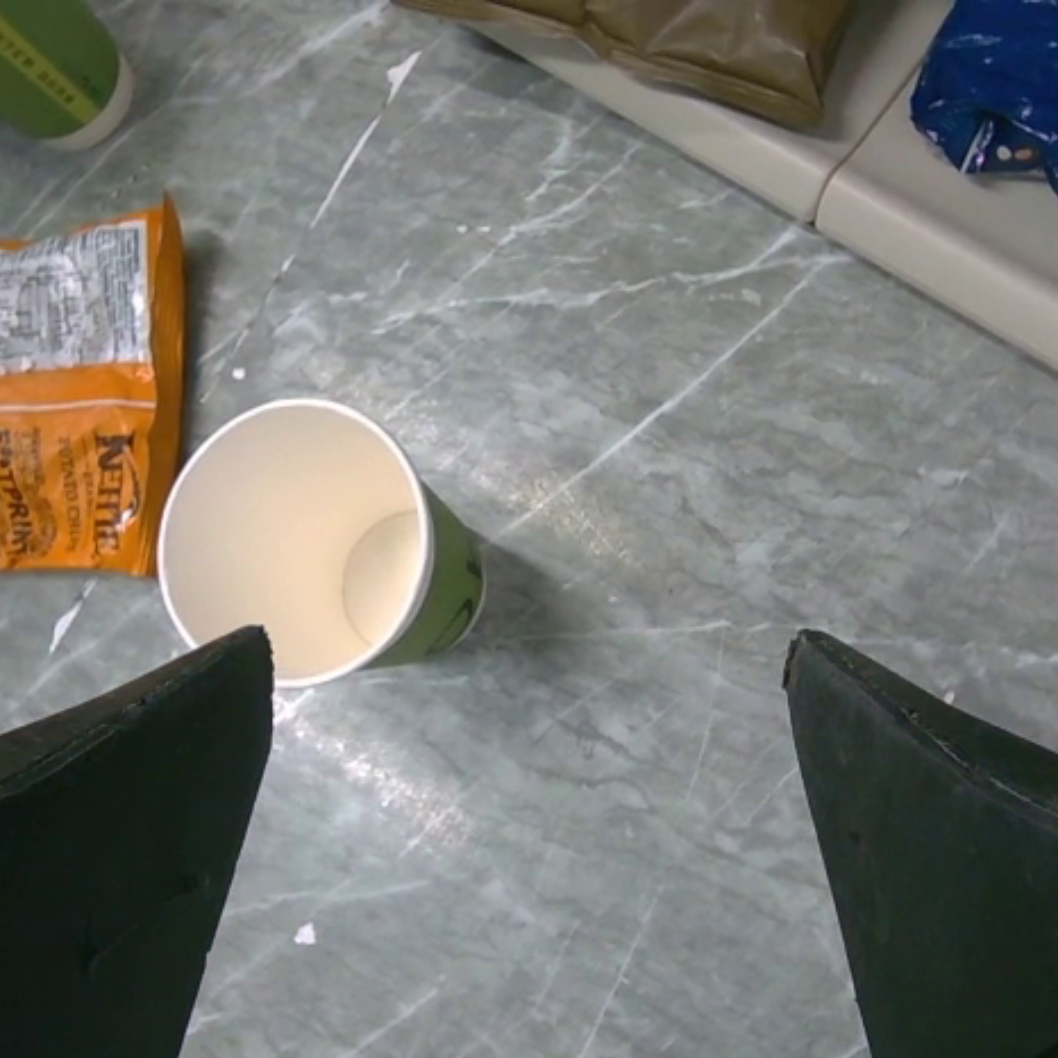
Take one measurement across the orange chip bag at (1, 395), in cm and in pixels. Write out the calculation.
Actual span: about 14.8 cm
Endpoints: (1, 244), (1, 568)
Apparent span = 568 - 244 = 324 px
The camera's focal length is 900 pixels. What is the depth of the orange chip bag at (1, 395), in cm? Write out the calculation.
Depth = focal length * actual span / apparent span = 900 * 14.8 / 324 = 41.1 cm
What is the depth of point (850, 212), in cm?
34.3
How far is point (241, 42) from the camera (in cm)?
44.3
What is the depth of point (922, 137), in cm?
33.6
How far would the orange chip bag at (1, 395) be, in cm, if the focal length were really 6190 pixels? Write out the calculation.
Depth = focal length * actual span / apparent span = 6190 * 14.8 / 324 = 282.8 cm
